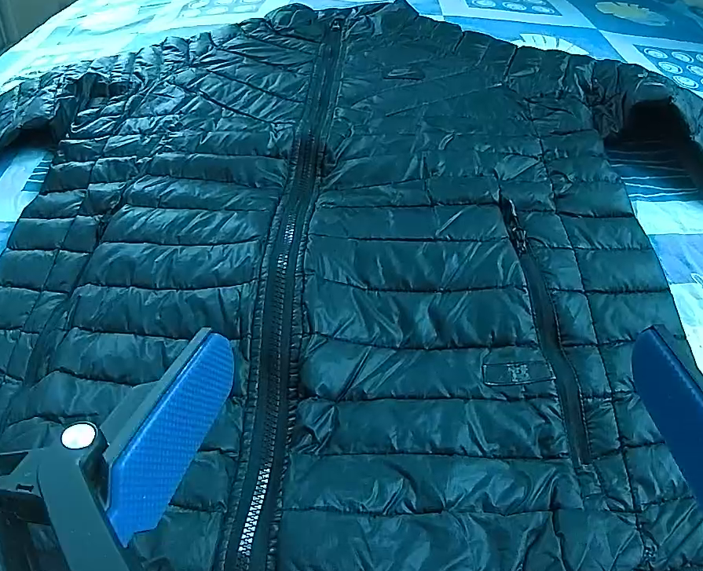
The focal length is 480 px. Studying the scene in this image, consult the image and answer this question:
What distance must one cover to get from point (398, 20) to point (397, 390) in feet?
1.608

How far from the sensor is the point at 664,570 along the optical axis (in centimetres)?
16.4

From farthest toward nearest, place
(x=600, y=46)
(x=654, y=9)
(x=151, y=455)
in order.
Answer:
(x=654, y=9) > (x=600, y=46) > (x=151, y=455)

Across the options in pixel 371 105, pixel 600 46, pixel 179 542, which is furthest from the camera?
pixel 600 46

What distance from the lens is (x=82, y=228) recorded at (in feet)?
1.108

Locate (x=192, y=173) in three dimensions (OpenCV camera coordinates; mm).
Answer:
(-130, -85, 369)

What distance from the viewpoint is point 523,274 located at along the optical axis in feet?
0.951

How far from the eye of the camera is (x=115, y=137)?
0.408 m

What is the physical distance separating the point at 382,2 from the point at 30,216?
57.8cm

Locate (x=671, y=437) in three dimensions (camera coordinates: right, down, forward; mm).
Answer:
(62, 34, 80)

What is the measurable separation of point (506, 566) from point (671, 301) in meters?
0.204

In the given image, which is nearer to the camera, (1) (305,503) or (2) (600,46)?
(1) (305,503)

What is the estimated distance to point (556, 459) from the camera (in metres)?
0.219

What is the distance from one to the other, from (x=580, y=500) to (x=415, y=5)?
69.2 centimetres

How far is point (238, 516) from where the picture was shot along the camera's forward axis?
0.691 ft

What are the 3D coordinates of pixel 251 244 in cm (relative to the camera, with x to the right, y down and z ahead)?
(-6.6, -2.5, 31.5)

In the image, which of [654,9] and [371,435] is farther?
[654,9]

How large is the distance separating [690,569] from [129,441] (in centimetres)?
23.7

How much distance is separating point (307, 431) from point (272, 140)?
0.837 ft

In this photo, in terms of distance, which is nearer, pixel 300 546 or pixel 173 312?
pixel 300 546

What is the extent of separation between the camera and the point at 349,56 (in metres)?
0.499

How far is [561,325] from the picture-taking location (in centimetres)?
26.8

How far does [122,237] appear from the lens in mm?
324
